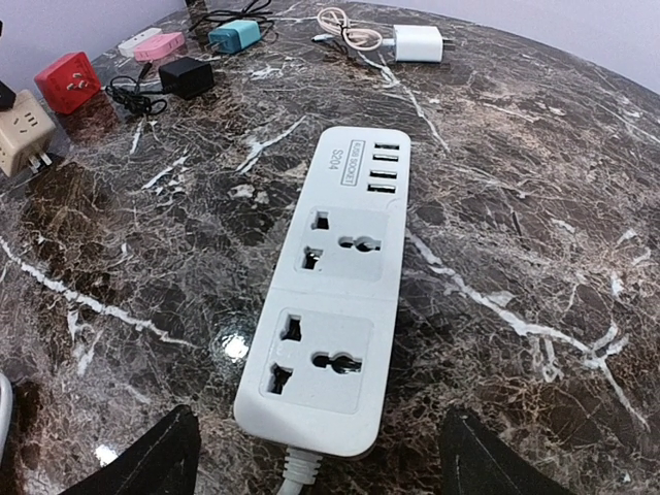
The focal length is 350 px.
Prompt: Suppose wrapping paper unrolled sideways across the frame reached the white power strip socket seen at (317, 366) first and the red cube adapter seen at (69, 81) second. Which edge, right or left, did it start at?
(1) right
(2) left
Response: (1) right

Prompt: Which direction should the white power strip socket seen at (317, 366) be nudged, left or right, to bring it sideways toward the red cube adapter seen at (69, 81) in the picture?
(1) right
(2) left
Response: (2) left

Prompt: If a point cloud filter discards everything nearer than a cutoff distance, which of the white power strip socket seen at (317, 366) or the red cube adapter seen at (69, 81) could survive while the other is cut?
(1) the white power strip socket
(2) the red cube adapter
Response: (2) the red cube adapter

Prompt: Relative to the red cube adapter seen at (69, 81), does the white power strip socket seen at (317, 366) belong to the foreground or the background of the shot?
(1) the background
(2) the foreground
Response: (2) the foreground

